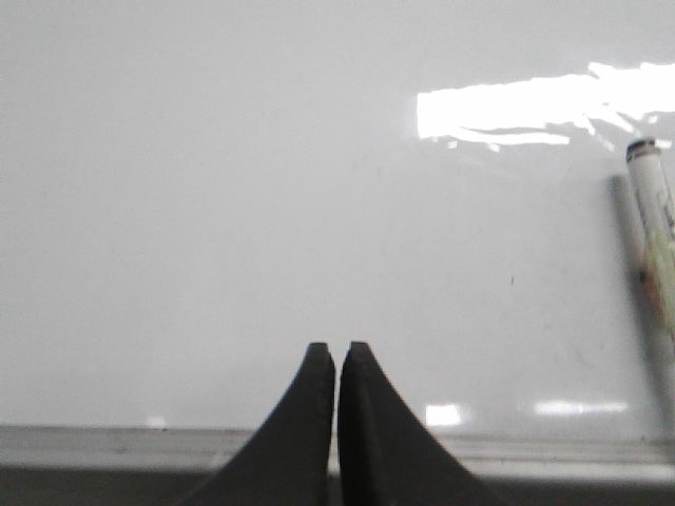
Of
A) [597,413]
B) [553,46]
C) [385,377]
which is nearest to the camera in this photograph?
[385,377]

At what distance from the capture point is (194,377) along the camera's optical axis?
0.847 ft

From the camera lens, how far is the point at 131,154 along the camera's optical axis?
0.299 m

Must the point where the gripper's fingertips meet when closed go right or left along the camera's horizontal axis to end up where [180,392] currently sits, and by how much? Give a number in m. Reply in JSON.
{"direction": "left", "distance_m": 0.077}

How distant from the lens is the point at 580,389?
0.777ft

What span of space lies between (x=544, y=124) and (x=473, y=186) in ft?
0.170

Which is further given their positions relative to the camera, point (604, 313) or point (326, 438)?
point (604, 313)

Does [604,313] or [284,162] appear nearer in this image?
[604,313]

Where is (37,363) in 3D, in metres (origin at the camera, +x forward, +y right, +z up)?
(0.268, -0.154, -0.067)

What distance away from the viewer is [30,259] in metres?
0.285

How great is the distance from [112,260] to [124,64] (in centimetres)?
12.4

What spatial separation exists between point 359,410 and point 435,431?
0.173 metres

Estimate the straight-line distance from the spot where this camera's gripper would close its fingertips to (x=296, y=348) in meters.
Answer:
0.144

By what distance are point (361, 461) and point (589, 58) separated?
28.3 centimetres

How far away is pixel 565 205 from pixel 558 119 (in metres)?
0.049

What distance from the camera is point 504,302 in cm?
25.1

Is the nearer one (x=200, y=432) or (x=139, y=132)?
(x=200, y=432)

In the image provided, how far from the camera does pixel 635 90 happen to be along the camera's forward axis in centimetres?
27.8

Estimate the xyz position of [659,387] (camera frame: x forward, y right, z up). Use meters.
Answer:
(0.234, 0.143, -0.069)

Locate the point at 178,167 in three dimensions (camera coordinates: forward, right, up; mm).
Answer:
(293, -90, 37)

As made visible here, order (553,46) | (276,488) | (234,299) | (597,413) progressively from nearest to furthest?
(276,488) → (597,413) → (234,299) → (553,46)

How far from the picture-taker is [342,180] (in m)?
0.280

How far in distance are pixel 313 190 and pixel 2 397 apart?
19.0cm

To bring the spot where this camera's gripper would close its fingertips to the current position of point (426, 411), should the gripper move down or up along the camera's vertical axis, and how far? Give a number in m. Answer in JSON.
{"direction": "down", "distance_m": 0.050}

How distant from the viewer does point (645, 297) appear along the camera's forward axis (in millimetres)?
245

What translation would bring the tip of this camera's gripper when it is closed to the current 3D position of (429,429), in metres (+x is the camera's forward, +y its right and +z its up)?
(0.125, 0.043, -0.058)

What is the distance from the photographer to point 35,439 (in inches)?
10.16
